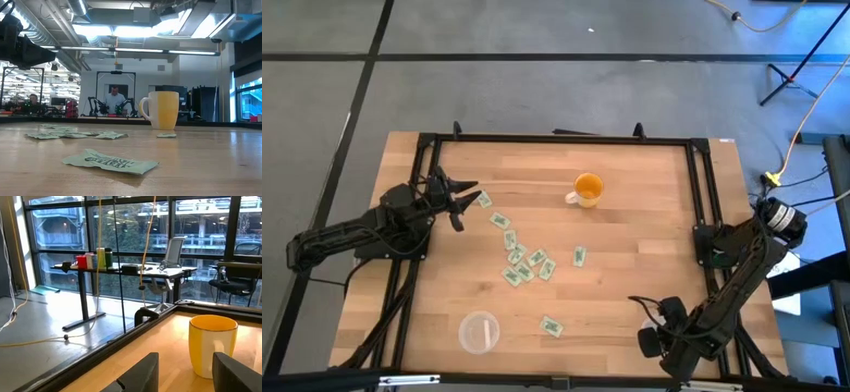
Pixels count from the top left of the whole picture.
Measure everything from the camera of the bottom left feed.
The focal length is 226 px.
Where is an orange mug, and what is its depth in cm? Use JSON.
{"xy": [211, 343], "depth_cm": 37.9}
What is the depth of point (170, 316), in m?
0.769
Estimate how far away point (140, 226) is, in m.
3.285
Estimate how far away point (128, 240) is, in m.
3.430
